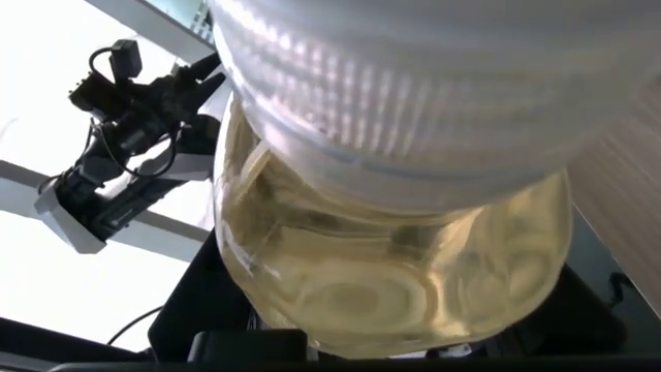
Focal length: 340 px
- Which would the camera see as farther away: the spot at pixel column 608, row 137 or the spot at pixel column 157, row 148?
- the spot at pixel column 157, row 148
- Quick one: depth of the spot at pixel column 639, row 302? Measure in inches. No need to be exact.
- approx. 11 inches
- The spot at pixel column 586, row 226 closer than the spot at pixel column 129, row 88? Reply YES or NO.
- YES
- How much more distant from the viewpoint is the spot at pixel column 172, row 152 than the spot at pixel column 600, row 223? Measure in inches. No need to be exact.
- approx. 11 inches
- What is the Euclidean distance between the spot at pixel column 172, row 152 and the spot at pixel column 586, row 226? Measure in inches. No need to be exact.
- approx. 23 inches
